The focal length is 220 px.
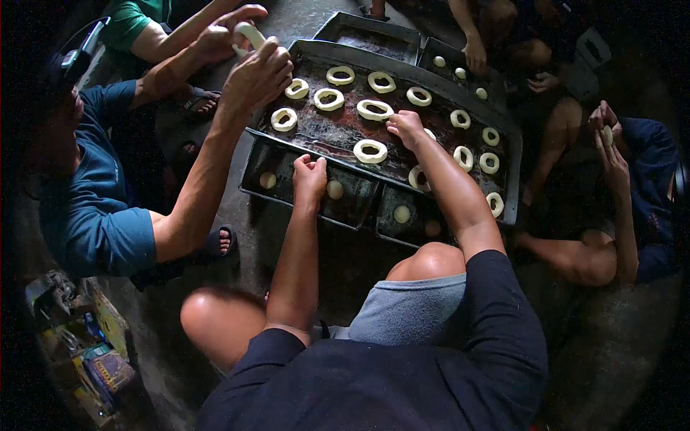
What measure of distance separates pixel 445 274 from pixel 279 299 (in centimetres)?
26.6

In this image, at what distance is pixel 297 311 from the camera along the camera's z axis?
337 millimetres

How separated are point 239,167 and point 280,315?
20.67 inches

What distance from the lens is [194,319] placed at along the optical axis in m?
0.257

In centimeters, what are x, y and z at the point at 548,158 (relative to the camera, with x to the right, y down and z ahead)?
(81.6, -23.2, 61.9)

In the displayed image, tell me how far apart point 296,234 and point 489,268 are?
308mm

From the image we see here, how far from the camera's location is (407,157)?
0.563 m

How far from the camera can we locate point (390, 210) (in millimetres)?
627

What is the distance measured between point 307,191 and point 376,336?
299 millimetres

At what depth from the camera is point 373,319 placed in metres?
0.375

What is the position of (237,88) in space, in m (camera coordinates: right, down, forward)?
(-0.152, -0.168, 0.230)

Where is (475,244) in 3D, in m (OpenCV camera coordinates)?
(0.192, 0.046, 0.303)

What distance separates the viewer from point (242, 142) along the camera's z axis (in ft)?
2.089

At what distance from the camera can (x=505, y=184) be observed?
0.584m

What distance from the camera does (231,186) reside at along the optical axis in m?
0.671

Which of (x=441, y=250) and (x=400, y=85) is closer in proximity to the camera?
(x=441, y=250)

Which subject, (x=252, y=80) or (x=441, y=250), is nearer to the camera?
(x=252, y=80)

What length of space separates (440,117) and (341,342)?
66.6cm

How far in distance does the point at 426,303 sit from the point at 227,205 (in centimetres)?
67.9

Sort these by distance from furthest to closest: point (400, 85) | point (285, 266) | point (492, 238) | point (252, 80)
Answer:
point (400, 85)
point (285, 266)
point (492, 238)
point (252, 80)

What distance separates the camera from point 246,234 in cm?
65.8

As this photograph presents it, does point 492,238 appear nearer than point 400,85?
Yes

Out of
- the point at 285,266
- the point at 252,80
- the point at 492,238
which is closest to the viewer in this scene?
the point at 252,80
